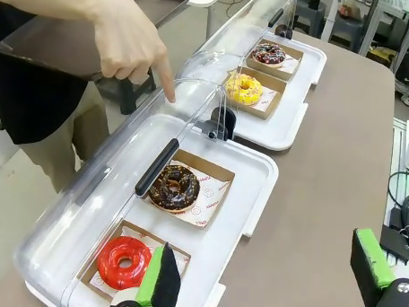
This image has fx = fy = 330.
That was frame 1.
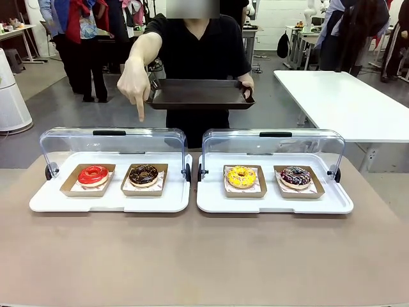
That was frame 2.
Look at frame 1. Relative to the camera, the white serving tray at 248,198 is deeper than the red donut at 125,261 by 11cm.
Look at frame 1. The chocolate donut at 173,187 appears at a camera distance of 59cm.
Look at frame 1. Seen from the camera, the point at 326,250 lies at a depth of 55cm.
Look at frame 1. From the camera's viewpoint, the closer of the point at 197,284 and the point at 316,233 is the point at 197,284.
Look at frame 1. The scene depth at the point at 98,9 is 34cm.
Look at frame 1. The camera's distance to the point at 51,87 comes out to 70cm.
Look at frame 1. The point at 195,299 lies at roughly 48cm from the camera.
